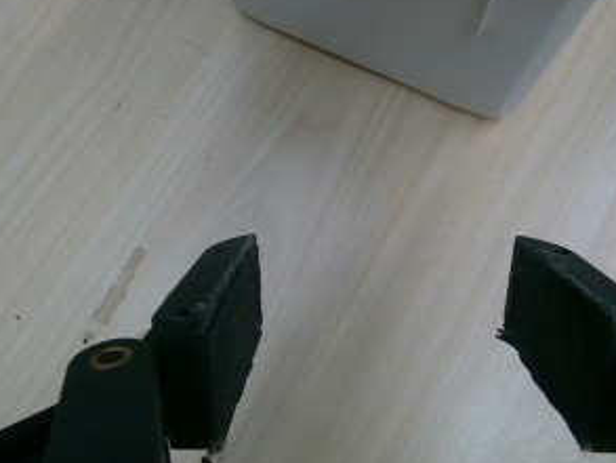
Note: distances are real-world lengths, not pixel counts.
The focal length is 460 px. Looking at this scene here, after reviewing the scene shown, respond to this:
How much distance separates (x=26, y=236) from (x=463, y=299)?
0.212 metres

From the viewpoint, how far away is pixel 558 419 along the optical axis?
0.182 metres

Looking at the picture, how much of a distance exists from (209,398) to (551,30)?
0.147 metres

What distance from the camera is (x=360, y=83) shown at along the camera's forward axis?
0.754 feet

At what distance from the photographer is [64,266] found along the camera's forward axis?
0.227m

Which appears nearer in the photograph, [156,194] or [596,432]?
[596,432]

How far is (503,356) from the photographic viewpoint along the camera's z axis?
0.628 feet

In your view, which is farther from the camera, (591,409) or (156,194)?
(156,194)

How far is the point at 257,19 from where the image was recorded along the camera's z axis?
0.782 feet

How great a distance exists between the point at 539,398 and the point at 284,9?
207 millimetres

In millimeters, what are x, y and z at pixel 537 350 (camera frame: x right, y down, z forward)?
(46, 24, 88)

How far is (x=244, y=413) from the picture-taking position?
20.1cm

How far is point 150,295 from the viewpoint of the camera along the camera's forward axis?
21.9 centimetres

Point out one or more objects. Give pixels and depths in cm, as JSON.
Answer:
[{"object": "box", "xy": [425, 36], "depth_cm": 17.7}]

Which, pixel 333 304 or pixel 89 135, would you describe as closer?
pixel 333 304

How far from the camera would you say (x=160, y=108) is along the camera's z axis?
241mm

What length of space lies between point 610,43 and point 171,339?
0.831 ft

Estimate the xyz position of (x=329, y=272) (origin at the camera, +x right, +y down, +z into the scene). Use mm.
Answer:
(10, 19, 210)
